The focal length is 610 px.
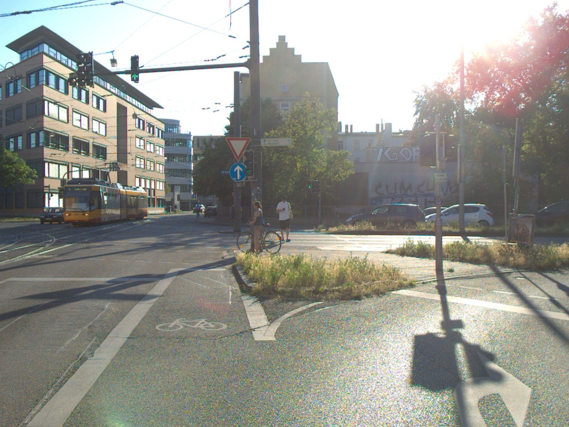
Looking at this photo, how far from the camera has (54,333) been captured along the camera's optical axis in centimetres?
697

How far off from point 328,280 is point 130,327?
4516 mm

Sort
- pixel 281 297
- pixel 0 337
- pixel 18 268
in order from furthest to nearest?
pixel 18 268
pixel 281 297
pixel 0 337

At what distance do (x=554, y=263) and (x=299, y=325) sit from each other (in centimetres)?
989

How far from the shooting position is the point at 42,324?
7323mm

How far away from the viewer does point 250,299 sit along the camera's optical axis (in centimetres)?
948

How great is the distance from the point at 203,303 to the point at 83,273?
4920mm

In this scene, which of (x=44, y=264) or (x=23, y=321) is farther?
(x=44, y=264)

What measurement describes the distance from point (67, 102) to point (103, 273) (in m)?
71.8

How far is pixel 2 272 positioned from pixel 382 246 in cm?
1279

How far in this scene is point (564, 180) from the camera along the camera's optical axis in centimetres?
4888

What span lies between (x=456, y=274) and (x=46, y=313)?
27.6 ft

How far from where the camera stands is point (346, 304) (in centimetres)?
914

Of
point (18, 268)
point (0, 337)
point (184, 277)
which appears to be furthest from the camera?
point (18, 268)

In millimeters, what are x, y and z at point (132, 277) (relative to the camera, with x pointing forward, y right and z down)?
(12415, -3114, 1246)

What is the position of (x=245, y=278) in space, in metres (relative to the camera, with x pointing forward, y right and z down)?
(11.51, -0.74, 1.18)

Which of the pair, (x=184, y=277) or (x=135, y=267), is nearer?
(x=184, y=277)

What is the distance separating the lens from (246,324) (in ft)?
25.0

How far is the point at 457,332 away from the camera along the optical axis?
7.30 meters

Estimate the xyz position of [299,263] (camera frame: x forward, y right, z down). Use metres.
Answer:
(12.24, 0.31, 0.95)

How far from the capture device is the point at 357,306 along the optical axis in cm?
911

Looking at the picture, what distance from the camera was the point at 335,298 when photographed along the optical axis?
31.8 feet

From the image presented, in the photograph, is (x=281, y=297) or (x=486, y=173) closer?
(x=281, y=297)
